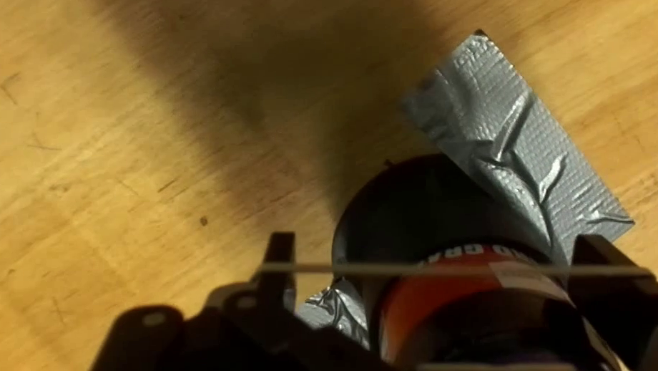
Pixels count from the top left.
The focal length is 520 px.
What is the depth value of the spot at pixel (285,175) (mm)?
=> The spot at pixel (285,175) sits about 253 mm away.
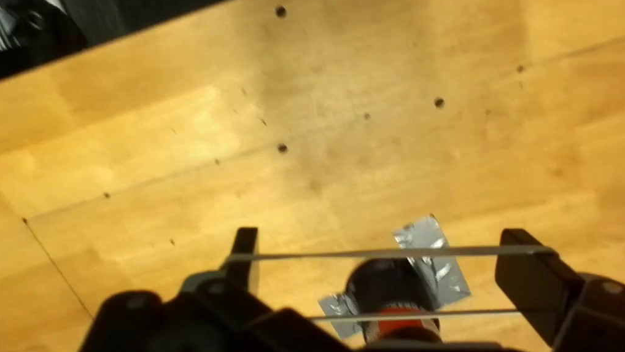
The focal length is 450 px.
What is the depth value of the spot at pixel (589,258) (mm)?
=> The spot at pixel (589,258) sits about 530 mm away.
